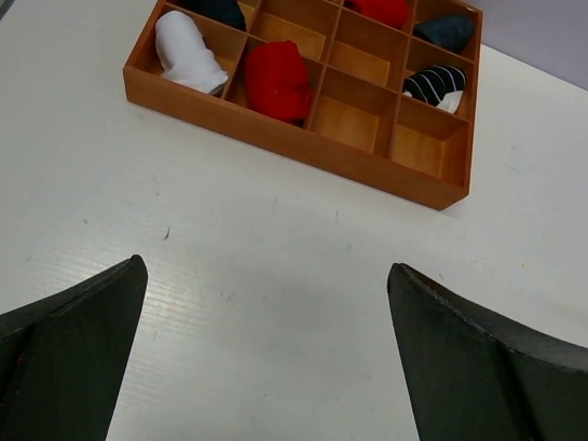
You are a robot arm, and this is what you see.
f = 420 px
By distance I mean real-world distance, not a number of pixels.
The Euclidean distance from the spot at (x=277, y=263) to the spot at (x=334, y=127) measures 16.4 centimeters.
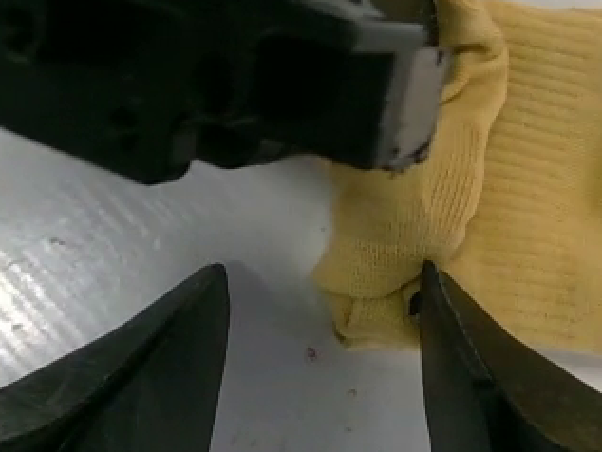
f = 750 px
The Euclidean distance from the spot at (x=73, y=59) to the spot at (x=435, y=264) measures 9.0 centimeters.
